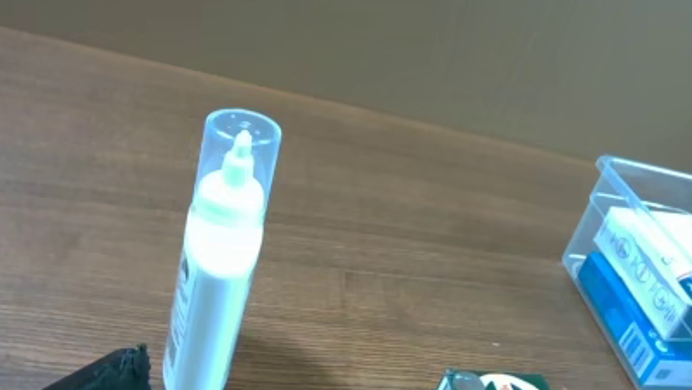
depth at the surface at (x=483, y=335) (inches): 14
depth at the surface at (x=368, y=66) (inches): 24
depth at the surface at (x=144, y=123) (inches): 19
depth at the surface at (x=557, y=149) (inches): 26
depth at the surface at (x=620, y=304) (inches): 15
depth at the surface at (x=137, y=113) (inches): 20
